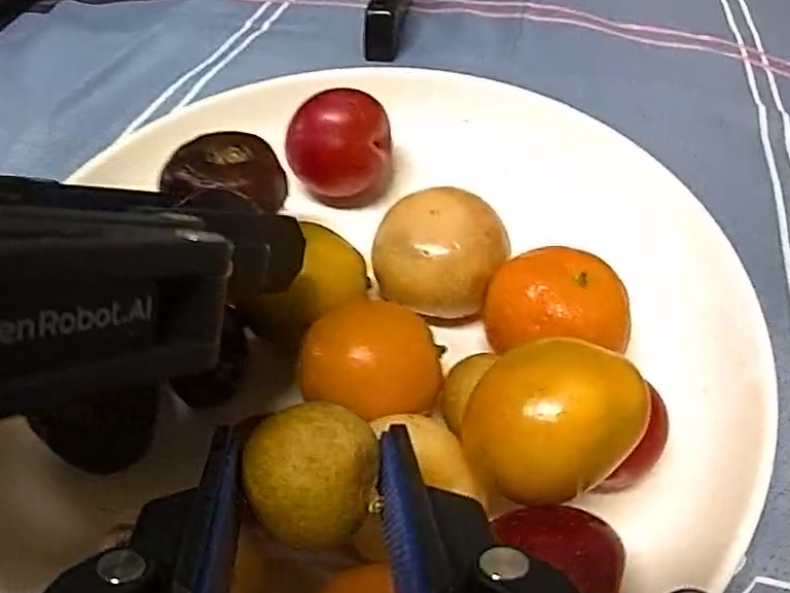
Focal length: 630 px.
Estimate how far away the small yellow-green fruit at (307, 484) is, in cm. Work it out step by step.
True size ≈ 2.9 cm
Edge pixels: (303, 551), (314, 401)
Apparent size = √((314 − 303)² + (551 − 401)²) = 150 px
Distance from the camera = focal length × true size ÷ apparent size = 630 × 2.9 ÷ 150 = 12.2 cm
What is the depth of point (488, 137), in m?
0.24
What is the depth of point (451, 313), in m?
0.19
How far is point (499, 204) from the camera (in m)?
0.23
